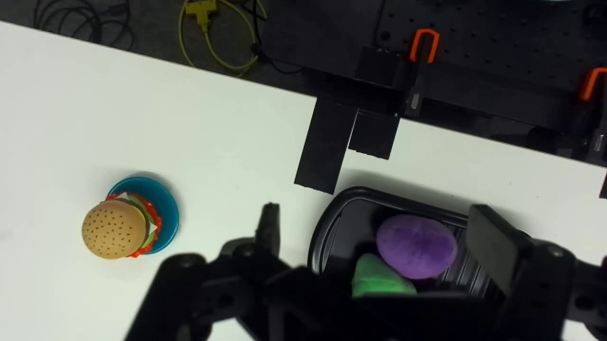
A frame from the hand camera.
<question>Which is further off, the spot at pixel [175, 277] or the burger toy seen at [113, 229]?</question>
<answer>the burger toy seen at [113, 229]</answer>
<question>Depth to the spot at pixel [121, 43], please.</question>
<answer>48.7 inches</answer>
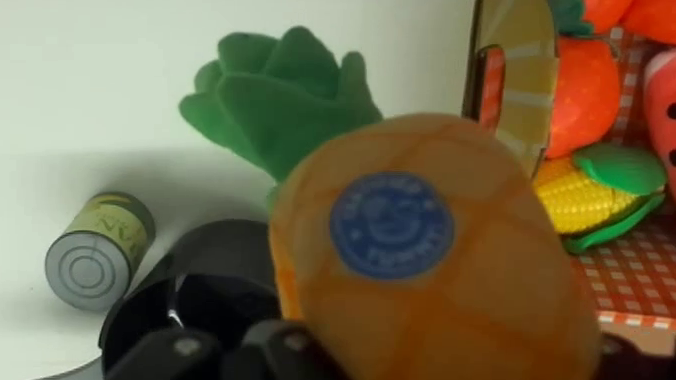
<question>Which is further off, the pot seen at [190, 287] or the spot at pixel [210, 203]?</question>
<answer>the spot at pixel [210, 203]</answer>
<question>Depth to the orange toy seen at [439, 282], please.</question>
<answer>4.9 inches</answer>
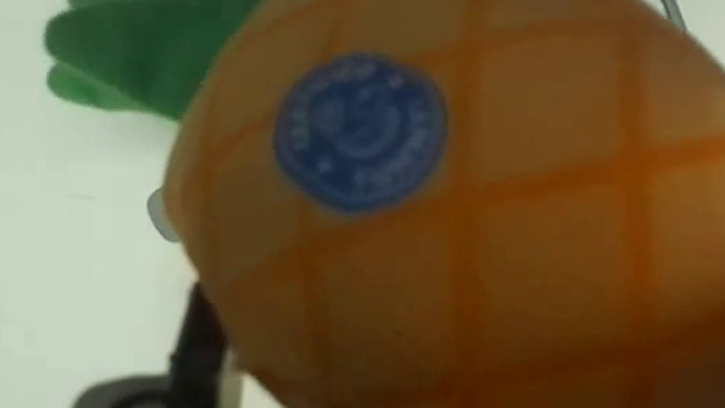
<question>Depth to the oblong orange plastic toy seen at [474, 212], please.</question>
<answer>5.0 inches</answer>
